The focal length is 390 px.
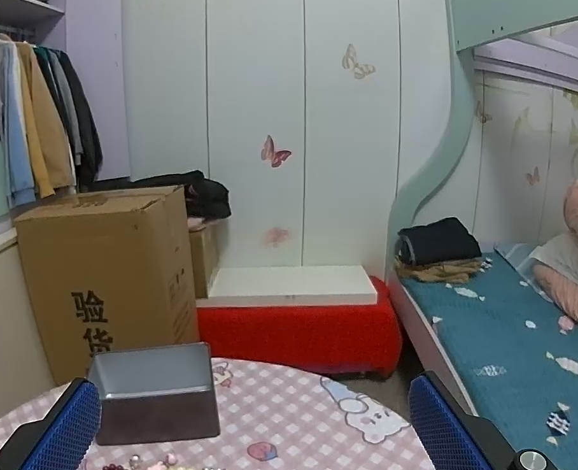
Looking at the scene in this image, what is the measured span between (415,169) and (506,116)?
53.5 centimetres

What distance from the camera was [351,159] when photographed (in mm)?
1648

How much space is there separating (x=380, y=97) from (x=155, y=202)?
3.494 ft

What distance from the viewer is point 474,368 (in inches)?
36.95

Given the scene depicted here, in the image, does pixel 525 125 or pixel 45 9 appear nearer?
pixel 45 9

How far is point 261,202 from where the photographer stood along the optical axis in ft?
5.57

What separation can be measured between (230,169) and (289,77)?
0.47 meters

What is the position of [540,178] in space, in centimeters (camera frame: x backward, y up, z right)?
(-164.4, 30.9, 124.6)

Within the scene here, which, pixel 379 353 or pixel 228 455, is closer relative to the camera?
pixel 228 455

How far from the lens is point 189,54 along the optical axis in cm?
150.2

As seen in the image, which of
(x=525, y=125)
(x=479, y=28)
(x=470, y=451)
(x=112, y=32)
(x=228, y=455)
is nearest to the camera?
(x=470, y=451)

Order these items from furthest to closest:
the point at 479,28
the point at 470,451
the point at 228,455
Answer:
the point at 479,28
the point at 228,455
the point at 470,451

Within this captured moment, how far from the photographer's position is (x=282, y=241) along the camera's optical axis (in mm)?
1748

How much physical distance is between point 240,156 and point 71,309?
93.5cm

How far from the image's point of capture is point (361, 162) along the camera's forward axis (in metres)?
1.65

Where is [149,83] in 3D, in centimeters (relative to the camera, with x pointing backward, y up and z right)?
(-152.8, 66.3, -58.0)

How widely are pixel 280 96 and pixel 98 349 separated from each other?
3.888 ft

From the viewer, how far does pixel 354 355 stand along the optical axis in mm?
1489

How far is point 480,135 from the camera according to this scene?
5.256ft

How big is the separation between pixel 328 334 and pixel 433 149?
0.92 metres

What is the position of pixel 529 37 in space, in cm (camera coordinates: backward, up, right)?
(-108.9, 72.3, 87.2)

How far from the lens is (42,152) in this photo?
1.09 meters

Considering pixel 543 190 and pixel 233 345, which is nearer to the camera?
pixel 233 345
